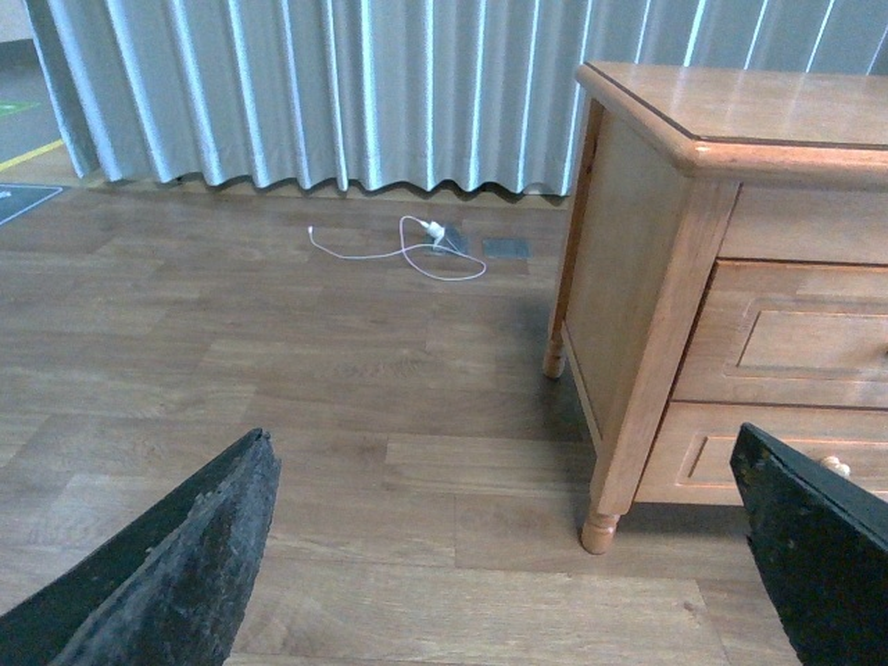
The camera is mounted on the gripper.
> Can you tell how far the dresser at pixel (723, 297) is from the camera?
about 46.1cm
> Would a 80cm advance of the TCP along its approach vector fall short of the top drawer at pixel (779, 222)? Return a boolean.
false
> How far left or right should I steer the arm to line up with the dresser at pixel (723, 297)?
right 22.5cm
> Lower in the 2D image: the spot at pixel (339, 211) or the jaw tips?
the jaw tips
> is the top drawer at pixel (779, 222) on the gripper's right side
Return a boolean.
true
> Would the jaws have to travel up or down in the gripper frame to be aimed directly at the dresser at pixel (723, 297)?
down
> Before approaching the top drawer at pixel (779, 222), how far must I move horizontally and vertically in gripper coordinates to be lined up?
right 24.9cm and down 6.6cm
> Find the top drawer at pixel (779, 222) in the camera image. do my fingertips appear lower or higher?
lower
